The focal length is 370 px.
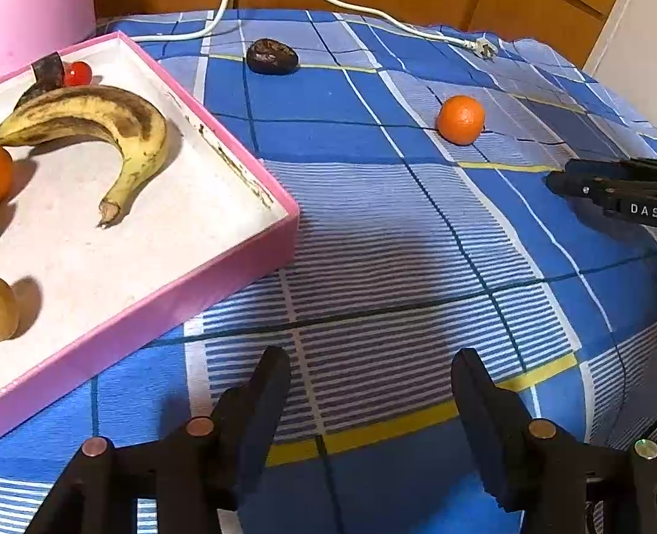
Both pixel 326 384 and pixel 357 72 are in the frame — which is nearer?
pixel 326 384

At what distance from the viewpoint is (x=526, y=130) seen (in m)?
0.319

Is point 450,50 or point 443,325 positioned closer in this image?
point 443,325

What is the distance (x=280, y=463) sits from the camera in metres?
0.109

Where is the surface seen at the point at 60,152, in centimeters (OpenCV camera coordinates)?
(-17.2, -6.9, 18.3)

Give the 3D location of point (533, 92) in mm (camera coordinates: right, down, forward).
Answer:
(272, -238, 409)

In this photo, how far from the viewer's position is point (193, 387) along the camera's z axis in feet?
0.391

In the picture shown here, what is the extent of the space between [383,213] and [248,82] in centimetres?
17.0

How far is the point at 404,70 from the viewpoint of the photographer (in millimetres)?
346

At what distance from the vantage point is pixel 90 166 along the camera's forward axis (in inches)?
6.97

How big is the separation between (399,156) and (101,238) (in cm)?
18.5

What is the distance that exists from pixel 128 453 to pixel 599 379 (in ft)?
0.660

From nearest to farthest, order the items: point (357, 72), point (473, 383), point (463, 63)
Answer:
point (473, 383) → point (357, 72) → point (463, 63)

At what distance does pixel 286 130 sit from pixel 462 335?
16.6 cm

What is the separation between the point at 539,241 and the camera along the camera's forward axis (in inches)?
7.93

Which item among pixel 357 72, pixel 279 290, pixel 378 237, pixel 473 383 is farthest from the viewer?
pixel 357 72

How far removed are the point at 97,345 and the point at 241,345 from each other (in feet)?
0.173

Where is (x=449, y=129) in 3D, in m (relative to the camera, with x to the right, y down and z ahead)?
(0.088, -0.102, 0.253)

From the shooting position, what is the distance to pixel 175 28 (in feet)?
1.116

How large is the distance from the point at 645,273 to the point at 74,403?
13.56 inches

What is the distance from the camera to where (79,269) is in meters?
0.138

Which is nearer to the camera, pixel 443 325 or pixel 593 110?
pixel 443 325

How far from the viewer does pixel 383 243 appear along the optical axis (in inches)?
6.99
